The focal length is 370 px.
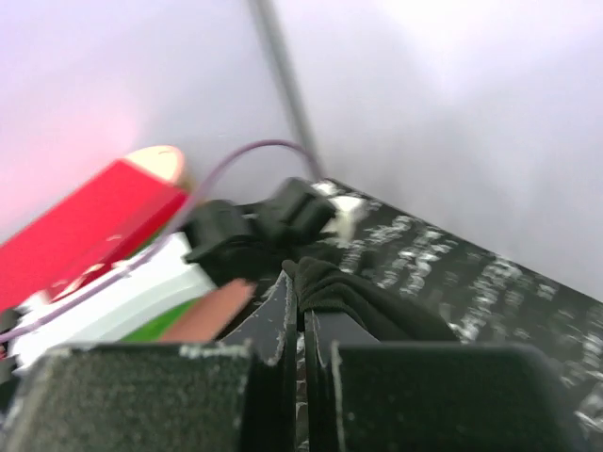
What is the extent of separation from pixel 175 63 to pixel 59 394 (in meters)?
0.754

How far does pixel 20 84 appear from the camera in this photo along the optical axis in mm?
543

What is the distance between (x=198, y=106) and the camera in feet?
2.434

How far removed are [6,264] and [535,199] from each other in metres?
0.833

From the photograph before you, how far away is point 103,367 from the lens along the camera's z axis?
3.2cm

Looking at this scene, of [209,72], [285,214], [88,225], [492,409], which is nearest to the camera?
[492,409]

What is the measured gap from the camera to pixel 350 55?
2.198 feet

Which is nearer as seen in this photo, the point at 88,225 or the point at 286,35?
the point at 88,225

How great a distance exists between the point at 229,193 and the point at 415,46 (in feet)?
1.697

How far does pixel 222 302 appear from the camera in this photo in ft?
2.176

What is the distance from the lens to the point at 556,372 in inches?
1.25

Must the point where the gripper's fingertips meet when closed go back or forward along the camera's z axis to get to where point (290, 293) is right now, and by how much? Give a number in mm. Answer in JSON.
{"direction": "back", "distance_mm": 29}

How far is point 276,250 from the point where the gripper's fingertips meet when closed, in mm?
253

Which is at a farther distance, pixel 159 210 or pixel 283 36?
pixel 283 36

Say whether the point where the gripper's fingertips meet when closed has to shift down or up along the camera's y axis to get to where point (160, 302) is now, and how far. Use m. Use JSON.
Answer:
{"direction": "down", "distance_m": 0.053}

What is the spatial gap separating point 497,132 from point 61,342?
2.031 feet

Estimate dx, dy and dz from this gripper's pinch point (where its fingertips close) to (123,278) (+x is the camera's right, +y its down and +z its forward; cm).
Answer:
(-17.7, 2.8, 21.2)

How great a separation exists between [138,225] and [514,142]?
0.566 metres

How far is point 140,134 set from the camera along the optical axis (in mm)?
690

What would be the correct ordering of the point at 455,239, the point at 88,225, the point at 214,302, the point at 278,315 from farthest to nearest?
1. the point at 455,239
2. the point at 214,302
3. the point at 88,225
4. the point at 278,315

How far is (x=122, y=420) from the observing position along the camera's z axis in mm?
30

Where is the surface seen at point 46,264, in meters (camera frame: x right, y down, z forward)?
(-0.369, 0.049, 0.521)

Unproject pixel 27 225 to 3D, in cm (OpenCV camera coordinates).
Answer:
(-47.3, -0.8, 62.1)

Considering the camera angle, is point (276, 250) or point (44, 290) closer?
point (276, 250)

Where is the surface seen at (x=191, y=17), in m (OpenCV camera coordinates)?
(-0.205, -0.384, 0.659)

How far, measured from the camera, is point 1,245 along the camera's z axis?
0.592 meters

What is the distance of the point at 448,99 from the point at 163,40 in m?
0.499
